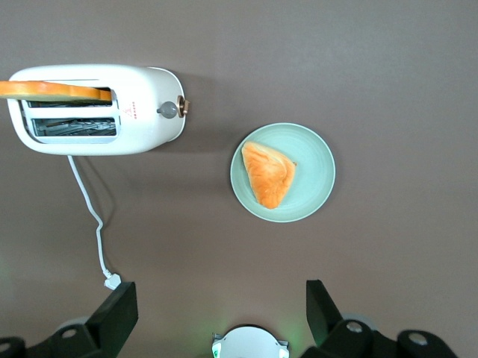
hand lateral shift for the grey round knob at (x=168, y=110) ... Left: 9.6 centimeters
jaw tips to the grey round knob at (x=168, y=110) forward along the gripper's axis ... 27.0 centimeters
